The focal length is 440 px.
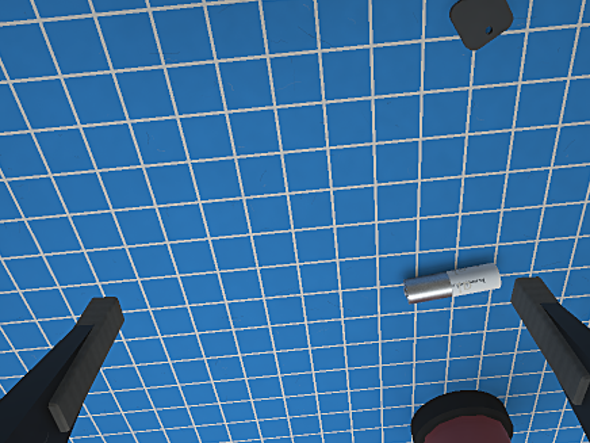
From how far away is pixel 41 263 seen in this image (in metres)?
0.316

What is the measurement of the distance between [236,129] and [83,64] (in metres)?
0.087

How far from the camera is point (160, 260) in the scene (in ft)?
1.031

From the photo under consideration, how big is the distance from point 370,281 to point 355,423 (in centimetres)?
16.7

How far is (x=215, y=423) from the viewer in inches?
16.11

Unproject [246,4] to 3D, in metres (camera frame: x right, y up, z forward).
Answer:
(-0.024, 0.112, 0.228)

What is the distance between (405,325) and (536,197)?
0.137 metres

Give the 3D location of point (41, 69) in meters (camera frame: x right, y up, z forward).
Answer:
(-0.136, 0.082, 0.248)

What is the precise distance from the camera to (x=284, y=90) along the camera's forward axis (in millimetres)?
251

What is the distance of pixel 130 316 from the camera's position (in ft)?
1.120

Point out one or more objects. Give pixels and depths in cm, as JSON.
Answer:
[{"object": "key", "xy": [475, 4], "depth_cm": 22.3}, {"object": "battery", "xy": [452, 283], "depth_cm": 30.3}]

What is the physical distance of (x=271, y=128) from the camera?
263mm

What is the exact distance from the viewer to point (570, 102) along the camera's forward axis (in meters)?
0.251

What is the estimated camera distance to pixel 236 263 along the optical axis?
0.315 meters

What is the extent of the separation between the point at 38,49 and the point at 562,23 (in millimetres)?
280
